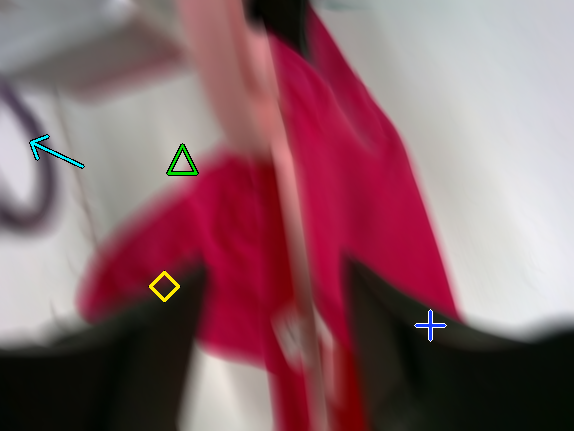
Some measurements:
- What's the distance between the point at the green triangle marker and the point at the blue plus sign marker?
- 0.327 meters
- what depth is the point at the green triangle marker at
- 0.360 meters
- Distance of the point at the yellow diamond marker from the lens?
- 0.108 meters
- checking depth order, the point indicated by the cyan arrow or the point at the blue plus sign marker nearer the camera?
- the point at the blue plus sign marker
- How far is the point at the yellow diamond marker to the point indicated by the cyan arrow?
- 0.349 meters
